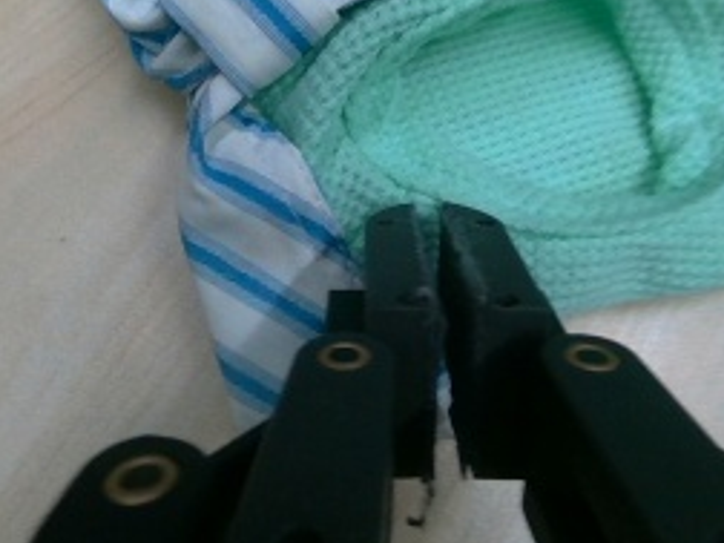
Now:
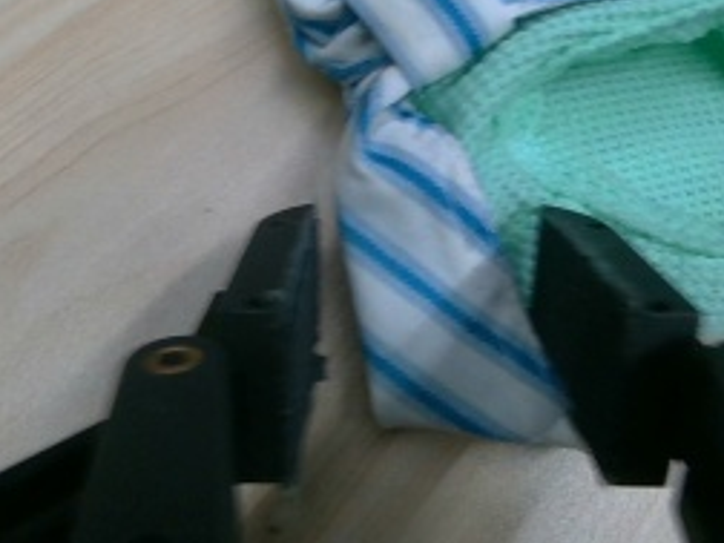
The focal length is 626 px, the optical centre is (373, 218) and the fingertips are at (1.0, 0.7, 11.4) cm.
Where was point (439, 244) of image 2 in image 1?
[288, 256]
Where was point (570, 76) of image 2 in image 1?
[431, 52]
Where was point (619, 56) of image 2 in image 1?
[474, 26]
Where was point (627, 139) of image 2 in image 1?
[495, 111]
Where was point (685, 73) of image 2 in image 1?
[554, 32]
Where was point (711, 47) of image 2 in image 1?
out of view
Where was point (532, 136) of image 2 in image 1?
[392, 124]
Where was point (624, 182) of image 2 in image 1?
[487, 161]
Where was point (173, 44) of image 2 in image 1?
[17, 67]
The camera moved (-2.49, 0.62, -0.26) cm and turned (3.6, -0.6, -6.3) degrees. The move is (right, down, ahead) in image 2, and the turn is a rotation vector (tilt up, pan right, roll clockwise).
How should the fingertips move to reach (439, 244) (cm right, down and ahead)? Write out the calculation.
Match in image 1: (288, 256)
Lens distortion: small
Without the rotation = (288, 256) rotated by (-3.6, 0.6, 6.3) degrees = (288, 286)
Disparity in x = 288 - 439 = -151 px
Pixels from centre = 288 - 373 = -85 px
Depth = (focal length * move right - pixels from centre * move ahead) / disparity = (626 * (-2.49) - (-85) * (-0.26)) / (-151) = (-1558.74 - 22.1) / (-151) = -1580.84 / (-151) = 10.5 cm
Right of the camera = (x - centre x) * depth / focal length = (439 - 373) * 10.5 / 626 = 1.1 cm
Down from the camera = (y - centre y) * depth / focal length = (244 - 218) * 10.5 / 626 = 0.4 cm
From the fingertips = (right, down, depth) - fingertips = (1.1, 0.4, 10.5) - (1.0, 0.7, 11.4) = (0.1, -0.3, -0.9) cm
Would closing now pinch that exact spot? yes
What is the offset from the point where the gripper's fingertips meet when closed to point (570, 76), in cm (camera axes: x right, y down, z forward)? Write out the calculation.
Match in image 1: (431, 52)
Lens distortion: small
Without the rotation = (431, 52) rotated by (-3.6, 0.6, 6.3) degrees = (452, 101)
Disparity in x = 452 - 570 = -118 px
Pixels from centre = 452 - 373 = 79 px
Depth = (focal length * move right - pixels from centre * move ahead) / disparity = (626 * (-2.49) - 79 * (-0.26)) / (-118) = (-1558.74 - (-20.54)) / (-118) = -1538.2 / (-118) = 13.0 cm
Right of the camera = (x - centre x) * depth / focal length = (570 - 373) * 13.0 / 626 = 4.1 cm
Down from the camera = (y - centre y) * depth / focal length = (76 - 218) * 13.0 / 626 = -2.9 cm
From the fingertips = (right, down, depth) - fingertips = (4.1, -2.9, 13.0) - (1.0, 0.7, 11.4) = (3.1, -3.6, 1.6) cm
Would closing now pinch that exact spot? no
